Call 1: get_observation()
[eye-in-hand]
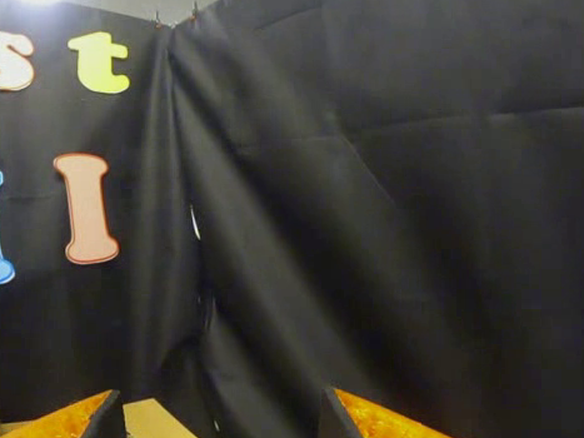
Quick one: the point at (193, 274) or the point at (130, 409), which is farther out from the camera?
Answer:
the point at (193, 274)
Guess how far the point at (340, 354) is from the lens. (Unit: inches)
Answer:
30.7 inches
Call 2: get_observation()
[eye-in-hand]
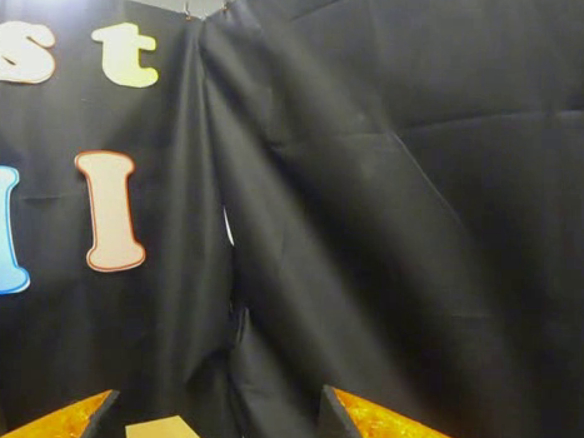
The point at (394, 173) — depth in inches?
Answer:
27.2 inches
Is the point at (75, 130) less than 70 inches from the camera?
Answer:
yes
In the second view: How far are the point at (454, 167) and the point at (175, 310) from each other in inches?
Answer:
27.4 inches
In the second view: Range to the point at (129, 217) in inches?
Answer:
32.9 inches
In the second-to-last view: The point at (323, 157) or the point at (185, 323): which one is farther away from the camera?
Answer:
the point at (185, 323)
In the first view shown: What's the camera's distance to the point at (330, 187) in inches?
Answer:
31.3 inches
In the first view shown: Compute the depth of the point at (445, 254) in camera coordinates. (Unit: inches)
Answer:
25.9 inches
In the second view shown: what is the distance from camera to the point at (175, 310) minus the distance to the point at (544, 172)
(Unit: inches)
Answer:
14.8 inches
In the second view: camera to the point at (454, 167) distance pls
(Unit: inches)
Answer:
24.3 inches
